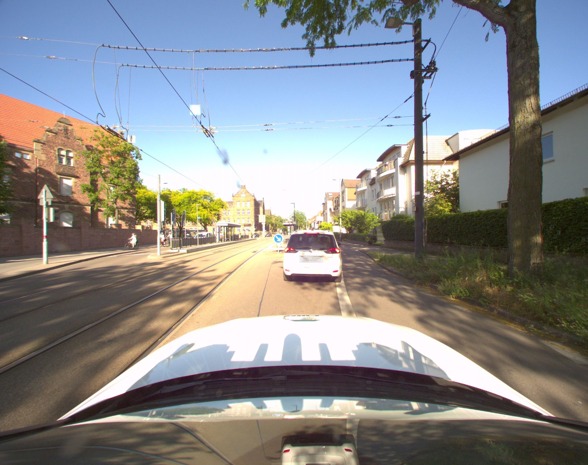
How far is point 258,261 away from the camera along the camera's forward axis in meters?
11.7

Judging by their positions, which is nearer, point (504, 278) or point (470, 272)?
point (504, 278)

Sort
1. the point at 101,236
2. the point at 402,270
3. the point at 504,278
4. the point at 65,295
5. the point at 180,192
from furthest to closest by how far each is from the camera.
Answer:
the point at 180,192 > the point at 101,236 > the point at 402,270 > the point at 65,295 > the point at 504,278

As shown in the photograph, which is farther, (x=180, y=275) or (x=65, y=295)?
(x=180, y=275)

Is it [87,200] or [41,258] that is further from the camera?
[87,200]

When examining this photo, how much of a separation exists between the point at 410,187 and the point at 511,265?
867 inches

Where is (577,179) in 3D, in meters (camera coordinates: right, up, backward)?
(12.69, 2.31, -10.00)

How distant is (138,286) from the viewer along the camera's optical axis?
6.61 m

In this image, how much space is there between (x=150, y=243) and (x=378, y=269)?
33.8m

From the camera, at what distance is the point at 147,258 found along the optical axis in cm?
1379

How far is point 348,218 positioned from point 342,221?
4.84m

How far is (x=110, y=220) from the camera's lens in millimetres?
35705

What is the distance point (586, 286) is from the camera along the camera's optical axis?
351 centimetres

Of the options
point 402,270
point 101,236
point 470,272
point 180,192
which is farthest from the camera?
point 180,192

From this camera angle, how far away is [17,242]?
1489cm

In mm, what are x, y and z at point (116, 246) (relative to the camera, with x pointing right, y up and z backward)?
(-20387, -1722, -24683)

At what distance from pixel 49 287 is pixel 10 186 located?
1808cm

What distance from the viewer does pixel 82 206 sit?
105 feet

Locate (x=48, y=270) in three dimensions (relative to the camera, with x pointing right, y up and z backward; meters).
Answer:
(-11.58, -1.78, -10.22)

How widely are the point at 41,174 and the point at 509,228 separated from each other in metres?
45.4

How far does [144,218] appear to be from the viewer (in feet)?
183

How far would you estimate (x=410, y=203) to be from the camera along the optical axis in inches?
928

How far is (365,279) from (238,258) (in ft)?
28.3
